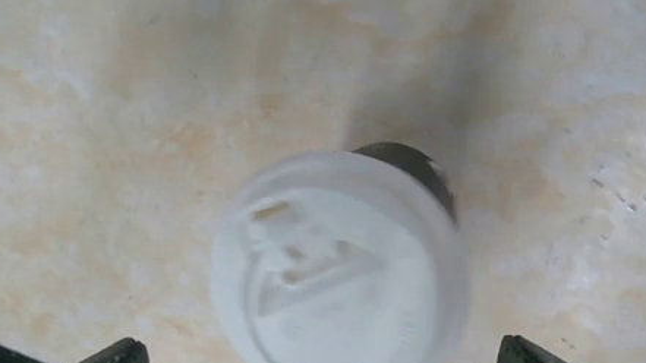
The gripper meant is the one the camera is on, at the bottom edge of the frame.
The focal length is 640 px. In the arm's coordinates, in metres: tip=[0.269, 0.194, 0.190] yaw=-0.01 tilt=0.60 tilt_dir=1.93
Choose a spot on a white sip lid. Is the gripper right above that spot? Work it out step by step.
White sip lid: at (337, 270)
Spot straight below the gripper: (367, 275)
Gap right in the image ≈ -0.009 m
Gap up in the image ≈ 0.001 m
Image right, in the arm's axes = (cos(yaw), sin(yaw)) = (cos(-0.01), sin(-0.01)) = (1.000, -0.010)
Image up, in the arm's axes = (-sin(yaw), cos(yaw)) = (0.010, 1.000)
Move = gap right × image right + gap up × image up = -0.009 × (1.000, -0.010) + 0.001 × (0.010, 1.000) = (-0.009, 0.001) m
New position = tip + move = (0.269, 0.194) + (-0.009, 0.001) = (0.260, 0.195) m
Distance to move = √((-0.009)² + 0.001²) = 0.009 m
Lined up (within 0.02 m)? 0.009 < 0.02, so yes
